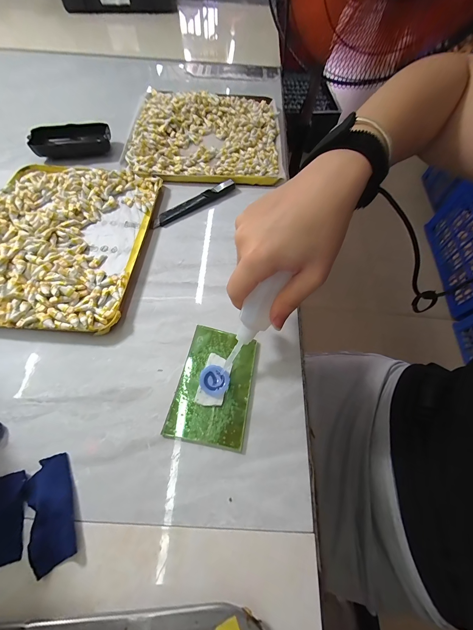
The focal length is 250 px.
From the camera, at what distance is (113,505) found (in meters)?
0.197

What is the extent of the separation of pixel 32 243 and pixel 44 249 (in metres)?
0.015

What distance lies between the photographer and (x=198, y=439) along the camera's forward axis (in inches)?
8.46

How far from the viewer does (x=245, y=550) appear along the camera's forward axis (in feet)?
0.612

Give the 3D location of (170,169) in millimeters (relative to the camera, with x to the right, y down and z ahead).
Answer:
(-95, -212, 368)

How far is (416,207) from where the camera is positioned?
126.2 cm

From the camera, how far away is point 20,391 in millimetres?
229

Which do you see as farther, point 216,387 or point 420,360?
point 420,360

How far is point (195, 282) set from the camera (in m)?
0.292

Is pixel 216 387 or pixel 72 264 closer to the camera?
pixel 216 387

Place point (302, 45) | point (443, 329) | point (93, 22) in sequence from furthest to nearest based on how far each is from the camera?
point (443, 329), point (93, 22), point (302, 45)

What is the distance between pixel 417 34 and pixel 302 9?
0.246 metres

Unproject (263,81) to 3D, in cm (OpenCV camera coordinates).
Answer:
(5.5, -48.1, 52.1)

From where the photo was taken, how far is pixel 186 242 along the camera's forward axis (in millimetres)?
322

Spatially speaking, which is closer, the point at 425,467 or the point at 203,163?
the point at 425,467

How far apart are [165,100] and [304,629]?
650 millimetres

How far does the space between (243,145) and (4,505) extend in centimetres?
49.4

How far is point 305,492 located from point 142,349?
19.2 cm

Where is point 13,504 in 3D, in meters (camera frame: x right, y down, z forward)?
(-0.167, 0.142, 0.190)

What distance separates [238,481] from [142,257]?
0.254 metres

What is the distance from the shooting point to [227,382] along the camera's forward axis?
23.3 centimetres

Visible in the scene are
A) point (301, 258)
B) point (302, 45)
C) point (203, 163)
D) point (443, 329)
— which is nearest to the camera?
point (301, 258)

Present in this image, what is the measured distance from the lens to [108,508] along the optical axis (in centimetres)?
19.5
